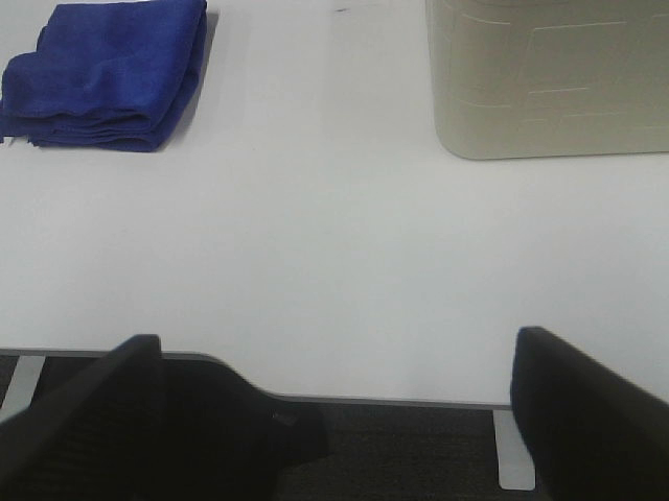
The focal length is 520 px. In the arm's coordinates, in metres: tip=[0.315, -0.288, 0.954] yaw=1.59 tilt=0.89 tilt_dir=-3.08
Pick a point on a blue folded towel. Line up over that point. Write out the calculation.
Blue folded towel: pixel (106, 72)
Where the gripper would land: (348, 468)
Gap right in the image ≈ -0.188 m
Gap up in the image ≈ 0.294 m
Image right, in the arm's axes = (cos(yaw), sin(yaw)) = (cos(1.59), sin(1.59)) = (-0.019, 1.000)
Image up, in the arm's axes = (-sin(yaw), cos(yaw)) = (-1.000, -0.019)
Move = gap right · image right + gap up · image up = -0.188 · (-0.019, 1.000) + 0.294 · (-1.000, -0.019) = (-0.290, -0.194) m
New position = tip + move = (0.315, -0.288) + (-0.290, -0.194) = (0.025, -0.482) m
Distance to move = √((-0.290)² + (-0.194)²) = 0.349 m
Lined up before moving (within 0.02 m)? 0.349 ≥ 0.02, so no
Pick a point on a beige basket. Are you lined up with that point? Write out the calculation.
Beige basket: pixel (544, 94)
Where the gripper would land: (348, 468)
Gap right in the image ≈ 0.120 m
Gap up in the image ≈ 0.190 m
Image right, in the arm's axes = (cos(yaw), sin(yaw)) = (cos(1.59), sin(1.59)) = (-0.019, 1.000)
Image up, in the arm's axes = (-sin(yaw), cos(yaw)) = (-1.000, -0.019)
Move = gap right · image right + gap up · image up = 0.120 · (-0.019, 1.000) + 0.190 · (-1.000, -0.019) = (-0.192, 0.116) m
New position = tip + move = (0.315, -0.288) + (-0.192, 0.116) = (0.123, -0.172) m
Distance to move = √((-0.192)² + 0.116²) = 0.224 m
Lined up (within 0.02 m)? 0.224 ≥ 0.02, so no
